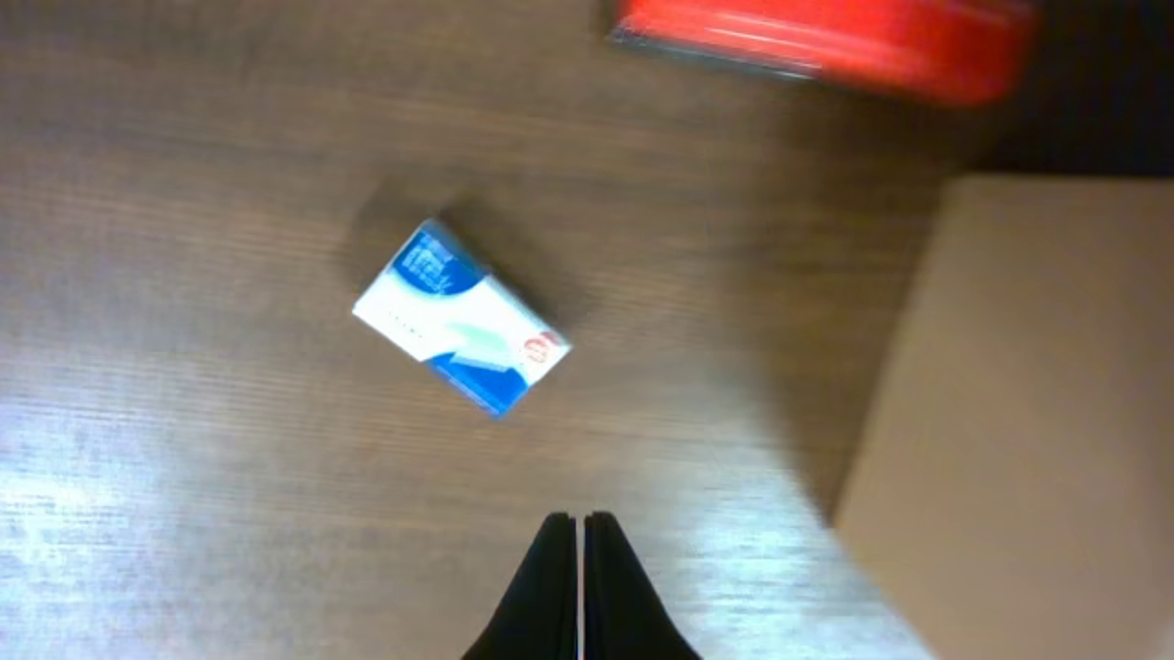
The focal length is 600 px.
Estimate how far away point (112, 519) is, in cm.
18.0
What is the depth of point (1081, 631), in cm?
13.0
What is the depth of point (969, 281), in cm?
17.5
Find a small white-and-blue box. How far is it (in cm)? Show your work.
Location: (443, 308)
Opposite edges: (391, 263), (529, 390)
Apparent span = √((529 − 391)² + (390 − 263)²) = 188 px
Actual span ≈ 5.0 cm
Distance from the camera = focal length × actual span / apparent span = 600 × 5.0 / 188 = 16.0 cm
